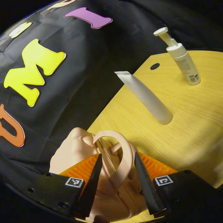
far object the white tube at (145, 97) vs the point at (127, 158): the white tube at (145, 97)
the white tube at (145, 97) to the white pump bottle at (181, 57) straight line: 15 centimeters
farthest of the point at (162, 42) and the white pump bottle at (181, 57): the point at (162, 42)
